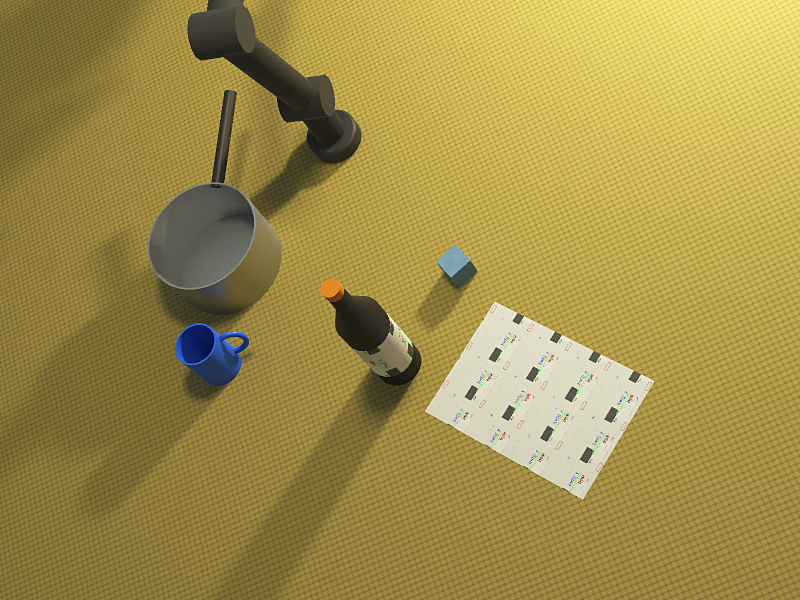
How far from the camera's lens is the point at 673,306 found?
2198 mm

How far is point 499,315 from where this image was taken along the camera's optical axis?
2.290 meters

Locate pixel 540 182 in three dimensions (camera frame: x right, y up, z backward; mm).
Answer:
(231, 194, -2364)

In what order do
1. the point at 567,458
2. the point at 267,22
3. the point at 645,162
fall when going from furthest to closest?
the point at 267,22, the point at 645,162, the point at 567,458

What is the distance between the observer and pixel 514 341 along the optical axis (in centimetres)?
226.3

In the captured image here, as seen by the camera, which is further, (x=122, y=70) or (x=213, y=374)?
(x=122, y=70)

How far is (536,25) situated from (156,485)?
40.11 inches

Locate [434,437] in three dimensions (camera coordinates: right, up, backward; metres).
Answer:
(0.054, -0.215, -2.243)

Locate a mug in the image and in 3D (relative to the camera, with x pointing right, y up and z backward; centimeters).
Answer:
(210, 353), at (-30.7, -8.7, -232.6)

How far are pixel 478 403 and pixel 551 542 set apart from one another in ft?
0.835

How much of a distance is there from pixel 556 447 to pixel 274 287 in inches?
23.12

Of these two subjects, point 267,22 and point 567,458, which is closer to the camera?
point 567,458

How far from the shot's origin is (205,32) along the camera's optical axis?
2.086 m

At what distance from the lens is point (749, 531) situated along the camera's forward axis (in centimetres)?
202.3

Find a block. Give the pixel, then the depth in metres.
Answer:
(456, 266), 2.305 metres

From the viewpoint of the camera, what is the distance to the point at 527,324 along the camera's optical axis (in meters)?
2.268

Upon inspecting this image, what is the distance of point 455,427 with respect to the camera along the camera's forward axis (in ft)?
7.340

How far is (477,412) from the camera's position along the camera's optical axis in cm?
223.5

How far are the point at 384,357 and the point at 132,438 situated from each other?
1.658 feet
